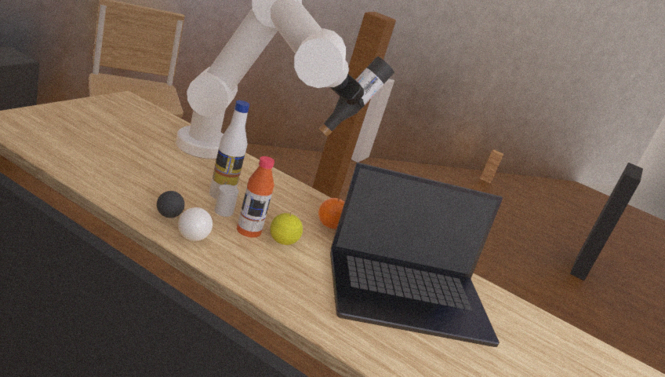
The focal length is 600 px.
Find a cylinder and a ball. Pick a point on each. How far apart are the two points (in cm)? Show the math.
Cylinder: pixel (226, 200), depth: about 129.8 cm
Ball: pixel (195, 224), depth: about 116.2 cm
Gap in the image plane: about 5.5 cm
Depth gap = 129.8 - 116.2 = 13.6 cm
Distance = sqrt(gap in the image plane^2 + depth gap^2) = sqrt(5.5^2 + 13.6^2) = 14.7 cm
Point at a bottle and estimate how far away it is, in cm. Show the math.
Location: (256, 199)
Opposite edges: (245, 193), (270, 199)
Apparent size = sqrt((270 - 245)^2 + (199 - 193)^2) = 26 px
Physical size: about 5.3 cm
Depth = focal length * physical size / apparent size = 600 * 5.3 / 26 = 122.3 cm
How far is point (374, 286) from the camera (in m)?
1.215
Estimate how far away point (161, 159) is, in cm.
147.2
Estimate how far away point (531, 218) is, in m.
4.287
